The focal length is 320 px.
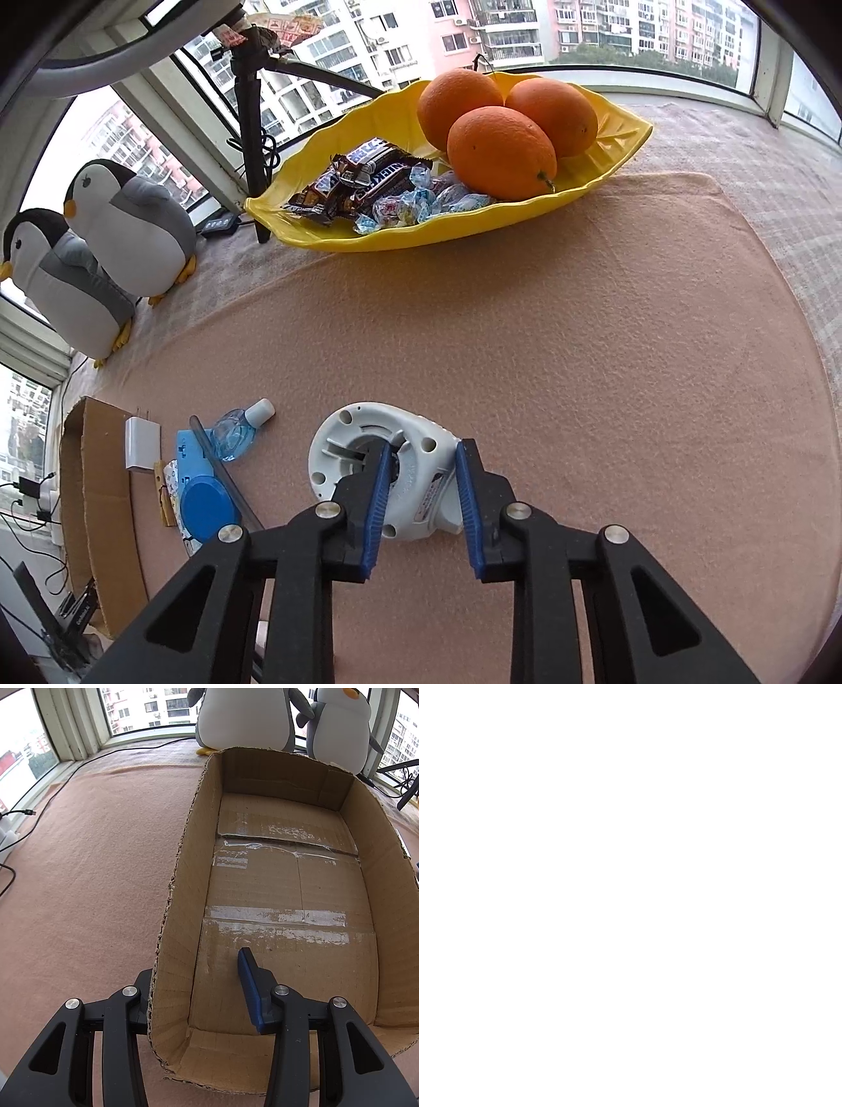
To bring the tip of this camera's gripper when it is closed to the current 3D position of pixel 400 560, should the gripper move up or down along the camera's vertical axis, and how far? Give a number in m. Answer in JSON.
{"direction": "down", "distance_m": 0.064}

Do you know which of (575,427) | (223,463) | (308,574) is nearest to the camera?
(308,574)

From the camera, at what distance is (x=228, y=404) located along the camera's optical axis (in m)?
0.213

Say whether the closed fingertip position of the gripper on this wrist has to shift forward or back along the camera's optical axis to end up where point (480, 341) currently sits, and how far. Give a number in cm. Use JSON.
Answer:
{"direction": "forward", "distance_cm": 4.7}

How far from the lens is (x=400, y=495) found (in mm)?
107

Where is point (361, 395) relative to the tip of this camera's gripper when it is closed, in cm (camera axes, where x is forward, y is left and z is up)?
(5.5, 3.7, 1.9)

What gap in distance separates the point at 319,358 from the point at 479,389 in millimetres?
103

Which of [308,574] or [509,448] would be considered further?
[509,448]

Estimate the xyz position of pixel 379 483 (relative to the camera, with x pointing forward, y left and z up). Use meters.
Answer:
(0.090, 0.012, -0.035)

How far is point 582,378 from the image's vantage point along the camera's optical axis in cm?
15.3

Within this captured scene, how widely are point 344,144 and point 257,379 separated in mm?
221

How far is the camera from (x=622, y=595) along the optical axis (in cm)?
4.3

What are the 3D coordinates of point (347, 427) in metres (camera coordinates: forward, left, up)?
(0.126, 0.030, -0.025)

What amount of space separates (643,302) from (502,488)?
14.5 cm

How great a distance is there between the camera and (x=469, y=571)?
0.134m

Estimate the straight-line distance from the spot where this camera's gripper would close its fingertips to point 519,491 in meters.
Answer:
0.053

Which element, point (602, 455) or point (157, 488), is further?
point (157, 488)

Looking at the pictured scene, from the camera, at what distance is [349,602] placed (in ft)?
0.465

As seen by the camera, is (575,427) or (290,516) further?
(290,516)

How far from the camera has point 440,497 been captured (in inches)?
4.42

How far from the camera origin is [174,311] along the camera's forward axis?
0.960 ft

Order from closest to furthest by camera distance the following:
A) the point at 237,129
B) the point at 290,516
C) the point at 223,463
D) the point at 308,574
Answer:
the point at 308,574, the point at 290,516, the point at 223,463, the point at 237,129

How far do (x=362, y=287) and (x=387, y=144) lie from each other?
134 millimetres

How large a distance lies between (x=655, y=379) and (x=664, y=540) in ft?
0.280

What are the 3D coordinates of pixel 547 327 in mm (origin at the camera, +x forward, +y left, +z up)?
(168, -68, 20)

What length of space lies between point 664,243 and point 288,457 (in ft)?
0.927

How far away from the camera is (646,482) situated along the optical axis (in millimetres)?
125
